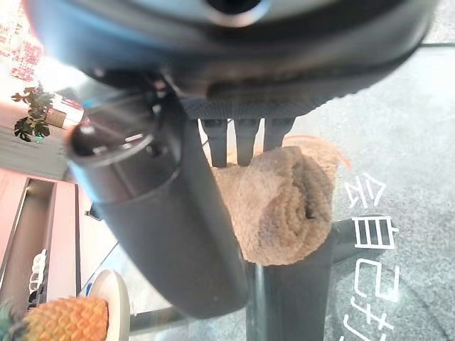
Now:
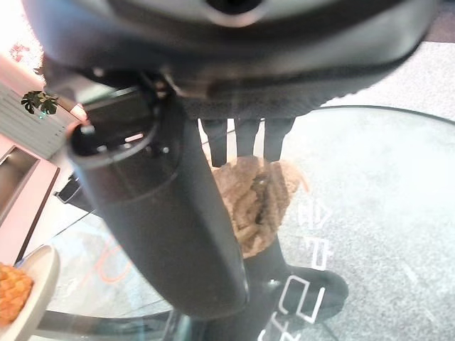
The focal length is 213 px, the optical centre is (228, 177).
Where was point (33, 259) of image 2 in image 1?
[98, 282]
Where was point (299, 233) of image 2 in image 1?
[356, 215]
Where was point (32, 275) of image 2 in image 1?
[103, 297]
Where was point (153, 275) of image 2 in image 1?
on the gripper
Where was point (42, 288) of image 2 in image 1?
[119, 308]
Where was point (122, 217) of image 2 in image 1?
on the gripper
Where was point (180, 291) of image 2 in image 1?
on the gripper
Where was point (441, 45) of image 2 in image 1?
out of view
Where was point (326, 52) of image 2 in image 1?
on the gripper
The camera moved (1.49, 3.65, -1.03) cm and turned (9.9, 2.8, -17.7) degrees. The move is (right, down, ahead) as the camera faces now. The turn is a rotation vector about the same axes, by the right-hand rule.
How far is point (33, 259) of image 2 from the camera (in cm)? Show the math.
Match in image 1: (98, 282)
Lens distortion: small
Without the rotation = (98, 282) rotated by (-9.9, -2.8, 17.7) degrees = (35, 282)
Shift in y = 282 - 259 = 23 px
Pixels from centre = 282 - 177 = 105 px
Depth = (focal length * move down - pixels from centre * move ahead) / shift = (213 * 3.65 - 105 * (-1.03)) / 23 = (777.45 - (-108.15)) / 23 = 885.6 / 23 = 38.5 cm
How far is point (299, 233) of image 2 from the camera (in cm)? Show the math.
Match in image 1: (356, 215)
Lens distortion: small
Without the rotation = (356, 215) rotated by (-9.9, -2.8, 17.7) degrees = (326, 290)
Shift in y = 290 - 233 = 57 px
Pixels from centre = 290 - 177 = 113 px
Depth = (focal length * move down - pixels from centre * move ahead) / shift = (213 * 3.65 - 113 * (-1.03)) / 57 = (777.45 - (-116.39)) / 57 = 893.84 / 57 = 15.7 cm
